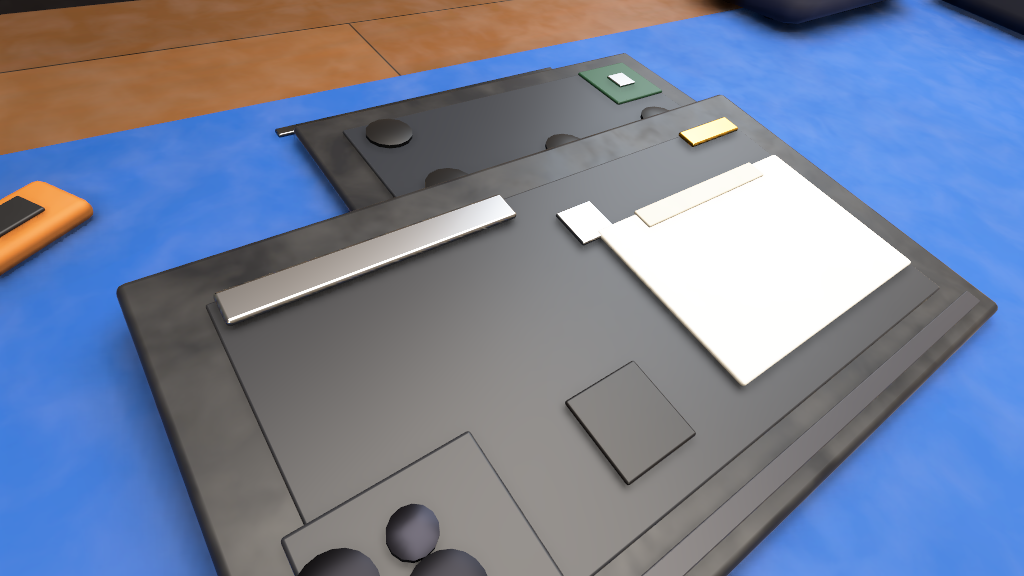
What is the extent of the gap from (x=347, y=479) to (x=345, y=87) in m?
0.371

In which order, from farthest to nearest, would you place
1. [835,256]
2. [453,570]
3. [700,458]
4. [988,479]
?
[835,256]
[988,479]
[700,458]
[453,570]

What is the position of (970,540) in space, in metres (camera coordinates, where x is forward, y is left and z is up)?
(0.283, -0.238, -0.131)

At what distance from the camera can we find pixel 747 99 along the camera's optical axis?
57.6 centimetres

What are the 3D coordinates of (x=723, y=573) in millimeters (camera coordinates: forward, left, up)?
(246, -95, -129)

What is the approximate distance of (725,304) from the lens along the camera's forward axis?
33.6 centimetres

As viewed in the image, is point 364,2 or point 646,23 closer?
point 364,2

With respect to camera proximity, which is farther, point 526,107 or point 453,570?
point 526,107

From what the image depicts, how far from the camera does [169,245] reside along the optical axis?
0.341 meters

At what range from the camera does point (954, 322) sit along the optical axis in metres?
0.368

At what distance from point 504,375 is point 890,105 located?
0.596 metres

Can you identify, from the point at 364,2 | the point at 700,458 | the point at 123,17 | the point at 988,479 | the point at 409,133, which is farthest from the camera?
the point at 364,2

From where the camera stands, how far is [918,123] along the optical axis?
592mm

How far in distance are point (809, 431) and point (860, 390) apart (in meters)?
0.052

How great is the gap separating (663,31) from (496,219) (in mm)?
462

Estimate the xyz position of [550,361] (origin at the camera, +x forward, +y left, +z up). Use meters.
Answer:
(0.295, -0.021, -0.040)

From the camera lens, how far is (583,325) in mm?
313

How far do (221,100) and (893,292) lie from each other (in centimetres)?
54.4

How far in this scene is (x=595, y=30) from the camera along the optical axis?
0.660 m

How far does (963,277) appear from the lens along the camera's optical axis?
1.397ft

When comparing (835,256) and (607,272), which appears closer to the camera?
(607,272)

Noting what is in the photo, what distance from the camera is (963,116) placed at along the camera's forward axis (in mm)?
619

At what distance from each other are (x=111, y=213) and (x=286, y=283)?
0.527 feet
